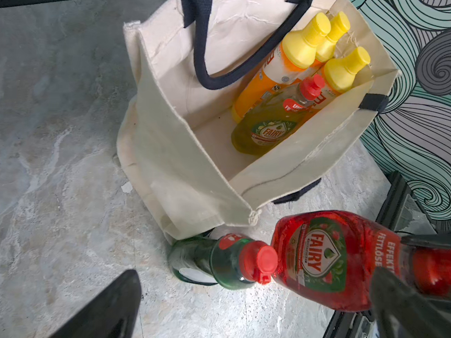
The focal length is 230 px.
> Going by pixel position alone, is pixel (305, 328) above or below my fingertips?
below
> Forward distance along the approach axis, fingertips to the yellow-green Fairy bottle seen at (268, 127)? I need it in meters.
approx. 0.290 meters
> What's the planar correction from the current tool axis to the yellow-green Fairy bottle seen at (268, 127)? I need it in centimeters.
2.3 centimeters to the right, 6.0 centimeters down
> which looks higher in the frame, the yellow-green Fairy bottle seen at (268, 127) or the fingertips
the yellow-green Fairy bottle seen at (268, 127)
